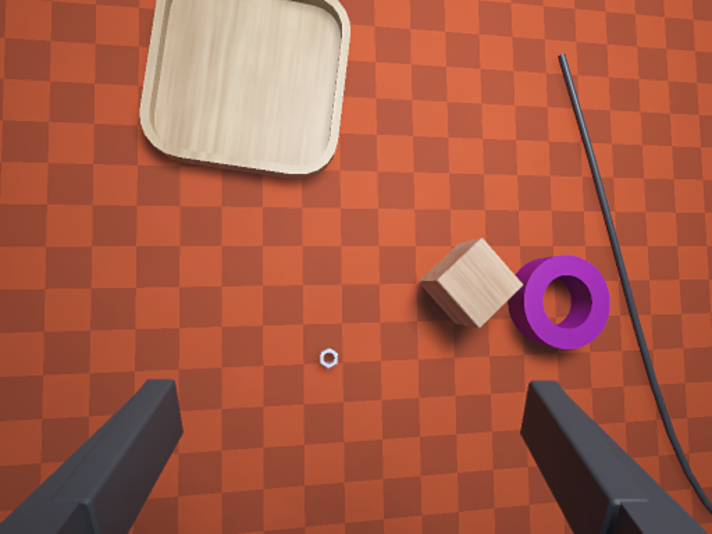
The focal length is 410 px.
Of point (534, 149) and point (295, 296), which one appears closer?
point (295, 296)

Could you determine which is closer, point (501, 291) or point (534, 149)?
point (501, 291)

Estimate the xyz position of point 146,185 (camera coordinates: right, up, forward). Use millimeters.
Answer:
(-118, 46, 231)

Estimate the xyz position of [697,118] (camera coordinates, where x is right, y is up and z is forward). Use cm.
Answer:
(23.8, 10.3, 28.5)

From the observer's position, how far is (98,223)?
22.6 cm

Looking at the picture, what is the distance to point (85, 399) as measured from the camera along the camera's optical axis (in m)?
0.220

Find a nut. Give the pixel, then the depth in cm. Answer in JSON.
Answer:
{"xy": [330, 363], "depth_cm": 23.6}

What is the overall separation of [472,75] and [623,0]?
0.417ft

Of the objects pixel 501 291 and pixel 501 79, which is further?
pixel 501 79

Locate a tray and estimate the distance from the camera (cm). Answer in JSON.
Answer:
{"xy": [246, 84], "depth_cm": 23.9}

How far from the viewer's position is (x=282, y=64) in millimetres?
242

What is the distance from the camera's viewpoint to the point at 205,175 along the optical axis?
0.235 meters

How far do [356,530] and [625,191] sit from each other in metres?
0.274

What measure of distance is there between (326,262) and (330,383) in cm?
7.1

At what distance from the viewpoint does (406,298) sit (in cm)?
24.9

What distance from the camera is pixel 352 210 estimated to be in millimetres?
247

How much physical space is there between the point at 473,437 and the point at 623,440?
0.102 m

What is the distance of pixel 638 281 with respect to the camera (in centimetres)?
27.2

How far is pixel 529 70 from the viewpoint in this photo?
26.9 cm

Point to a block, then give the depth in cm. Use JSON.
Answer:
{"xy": [470, 282], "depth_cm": 21.8}
